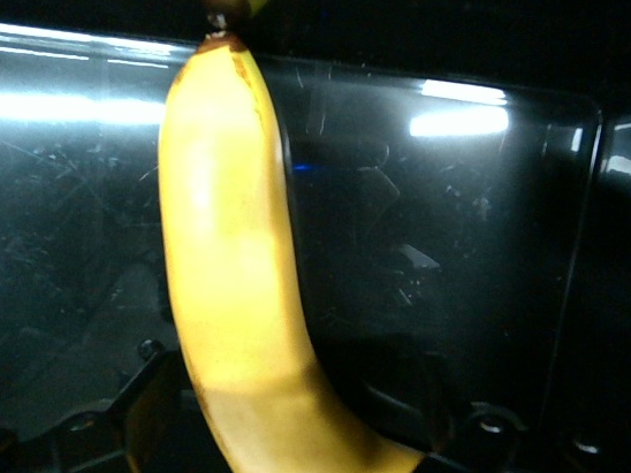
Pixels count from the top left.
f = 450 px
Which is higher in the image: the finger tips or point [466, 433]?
the finger tips
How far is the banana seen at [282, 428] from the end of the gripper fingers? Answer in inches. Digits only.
1.6
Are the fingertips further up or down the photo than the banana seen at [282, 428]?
up
